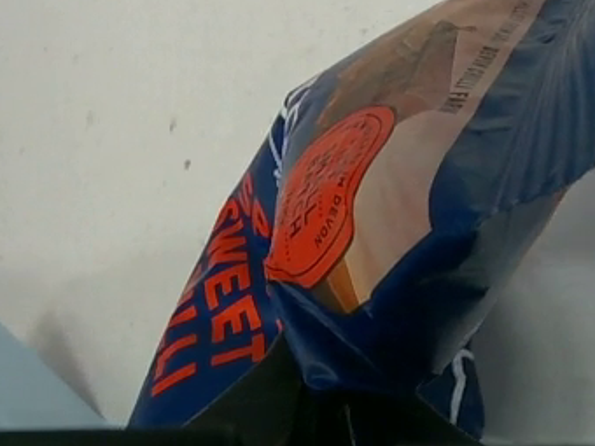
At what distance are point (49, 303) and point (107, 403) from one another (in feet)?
0.315

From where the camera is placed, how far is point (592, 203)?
9.60 inches

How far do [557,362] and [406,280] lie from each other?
0.622 feet

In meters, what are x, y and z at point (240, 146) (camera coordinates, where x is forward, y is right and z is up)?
(0.369, -0.030, 0.041)

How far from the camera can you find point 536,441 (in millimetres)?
33

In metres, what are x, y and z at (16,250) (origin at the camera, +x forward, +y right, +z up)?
(0.545, -0.218, -0.022)

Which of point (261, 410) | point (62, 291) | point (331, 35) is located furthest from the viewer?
point (62, 291)

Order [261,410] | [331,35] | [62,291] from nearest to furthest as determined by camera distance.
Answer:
[261,410], [331,35], [62,291]

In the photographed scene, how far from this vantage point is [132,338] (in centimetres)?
43.9

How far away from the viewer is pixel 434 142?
0.327 feet

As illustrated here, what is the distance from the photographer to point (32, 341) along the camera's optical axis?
20.85 inches

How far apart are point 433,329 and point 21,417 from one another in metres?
0.397

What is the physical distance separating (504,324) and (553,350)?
0.022 meters

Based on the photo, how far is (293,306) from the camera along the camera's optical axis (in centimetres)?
9.8

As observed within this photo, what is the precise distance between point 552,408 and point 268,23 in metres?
0.227

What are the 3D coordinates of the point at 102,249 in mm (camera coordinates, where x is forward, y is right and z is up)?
(462, -129, -17)

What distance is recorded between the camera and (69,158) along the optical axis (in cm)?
48.9

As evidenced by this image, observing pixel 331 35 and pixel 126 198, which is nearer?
pixel 331 35

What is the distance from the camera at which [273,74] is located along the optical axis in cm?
35.2

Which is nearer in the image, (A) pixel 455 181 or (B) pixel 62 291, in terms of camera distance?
(A) pixel 455 181

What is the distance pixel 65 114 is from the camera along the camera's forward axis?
19.37 inches

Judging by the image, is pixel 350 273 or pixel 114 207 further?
pixel 114 207

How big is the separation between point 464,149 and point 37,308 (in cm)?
48.2
